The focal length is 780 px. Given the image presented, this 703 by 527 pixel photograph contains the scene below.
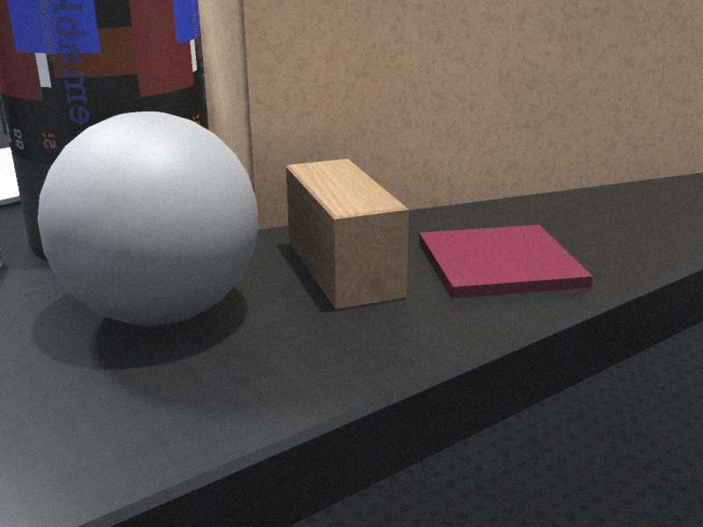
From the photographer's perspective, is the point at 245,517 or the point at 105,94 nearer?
the point at 245,517

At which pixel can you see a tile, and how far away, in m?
[502,261], 0.285 m

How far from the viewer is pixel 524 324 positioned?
250mm

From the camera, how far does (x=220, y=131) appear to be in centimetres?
38.4

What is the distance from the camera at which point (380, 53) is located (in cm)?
31.5

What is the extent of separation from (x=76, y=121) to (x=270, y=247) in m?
0.09

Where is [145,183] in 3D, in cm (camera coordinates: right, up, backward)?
(-5.7, 2.2, -21.3)

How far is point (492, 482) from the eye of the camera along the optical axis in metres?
1.20

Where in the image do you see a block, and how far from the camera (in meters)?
[348,233], 0.249 meters

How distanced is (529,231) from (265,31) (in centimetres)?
13.0

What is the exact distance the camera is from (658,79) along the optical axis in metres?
0.36

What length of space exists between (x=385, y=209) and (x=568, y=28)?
0.15 meters

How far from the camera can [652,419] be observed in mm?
1347

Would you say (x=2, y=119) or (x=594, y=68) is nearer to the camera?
(x=594, y=68)

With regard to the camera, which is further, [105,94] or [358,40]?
[358,40]

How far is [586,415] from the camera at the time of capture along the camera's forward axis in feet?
4.46

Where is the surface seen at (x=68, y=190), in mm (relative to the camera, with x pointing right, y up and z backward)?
(-79, 20, -216)

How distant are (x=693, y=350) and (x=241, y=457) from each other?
155.1cm

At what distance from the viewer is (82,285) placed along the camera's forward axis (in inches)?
8.77
